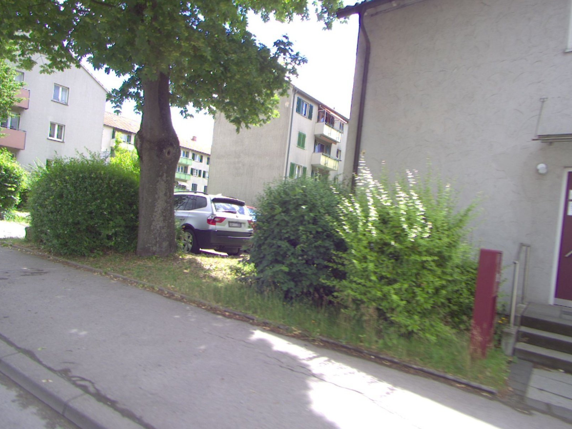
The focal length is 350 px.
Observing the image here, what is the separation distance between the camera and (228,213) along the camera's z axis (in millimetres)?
8983

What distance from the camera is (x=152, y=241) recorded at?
7291 millimetres

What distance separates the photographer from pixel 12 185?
14121 mm

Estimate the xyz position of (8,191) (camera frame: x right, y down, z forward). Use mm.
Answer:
(-11260, -881, 13975)

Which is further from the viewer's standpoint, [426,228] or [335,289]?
[335,289]

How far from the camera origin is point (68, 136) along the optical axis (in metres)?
25.6

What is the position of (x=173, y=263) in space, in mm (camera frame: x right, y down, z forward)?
(-2311, 966, 7142)

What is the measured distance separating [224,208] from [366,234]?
16.8 ft

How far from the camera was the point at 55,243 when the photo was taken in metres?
6.82

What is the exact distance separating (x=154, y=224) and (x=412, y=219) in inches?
205

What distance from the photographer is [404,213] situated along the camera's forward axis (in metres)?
4.29

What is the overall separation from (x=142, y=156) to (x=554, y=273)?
7.70 m

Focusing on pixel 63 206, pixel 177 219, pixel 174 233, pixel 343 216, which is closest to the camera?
pixel 343 216

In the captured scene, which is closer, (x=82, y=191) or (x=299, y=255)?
(x=299, y=255)

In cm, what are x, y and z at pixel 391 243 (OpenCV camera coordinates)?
(127, 34, 429)

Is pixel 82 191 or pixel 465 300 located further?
pixel 82 191

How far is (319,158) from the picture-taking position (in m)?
33.0

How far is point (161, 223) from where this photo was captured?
7.35 meters

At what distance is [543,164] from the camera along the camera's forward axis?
592 cm

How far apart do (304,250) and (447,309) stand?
224cm

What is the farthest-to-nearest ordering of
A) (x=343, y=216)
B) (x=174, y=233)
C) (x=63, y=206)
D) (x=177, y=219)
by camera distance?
(x=177, y=219) → (x=174, y=233) → (x=63, y=206) → (x=343, y=216)

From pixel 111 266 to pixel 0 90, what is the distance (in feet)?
51.1

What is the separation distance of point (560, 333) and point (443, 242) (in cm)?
195
